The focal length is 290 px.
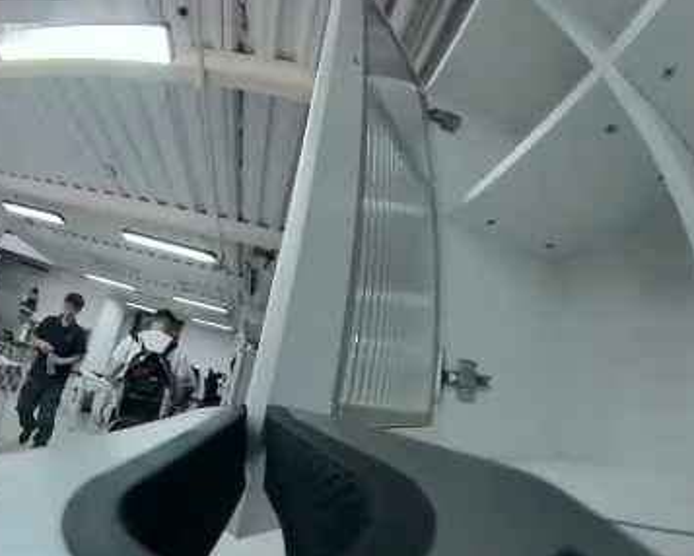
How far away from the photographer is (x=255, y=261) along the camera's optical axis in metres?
3.710

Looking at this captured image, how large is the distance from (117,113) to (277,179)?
4.868 feet

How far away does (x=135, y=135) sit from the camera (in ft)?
6.173

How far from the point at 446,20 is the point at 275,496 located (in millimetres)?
1361

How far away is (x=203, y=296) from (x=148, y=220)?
161.2 cm

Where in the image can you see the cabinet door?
[378,255]

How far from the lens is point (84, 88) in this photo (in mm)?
1368

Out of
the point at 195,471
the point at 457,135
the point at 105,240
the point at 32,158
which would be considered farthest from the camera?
the point at 105,240

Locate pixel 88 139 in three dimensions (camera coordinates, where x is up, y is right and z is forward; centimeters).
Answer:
(132.4, -230.9, 184.5)

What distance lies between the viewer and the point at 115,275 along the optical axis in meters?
3.522

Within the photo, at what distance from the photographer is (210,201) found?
9.188 feet

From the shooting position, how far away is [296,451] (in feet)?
0.290

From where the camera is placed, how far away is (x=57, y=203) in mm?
2457

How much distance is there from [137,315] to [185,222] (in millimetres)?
2054

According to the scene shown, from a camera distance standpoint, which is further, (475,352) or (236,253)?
(236,253)

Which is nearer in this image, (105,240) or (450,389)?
(450,389)

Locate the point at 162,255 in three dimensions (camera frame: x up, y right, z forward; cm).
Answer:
(28.7, -241.9, 335.8)

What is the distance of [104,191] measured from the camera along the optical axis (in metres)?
2.660
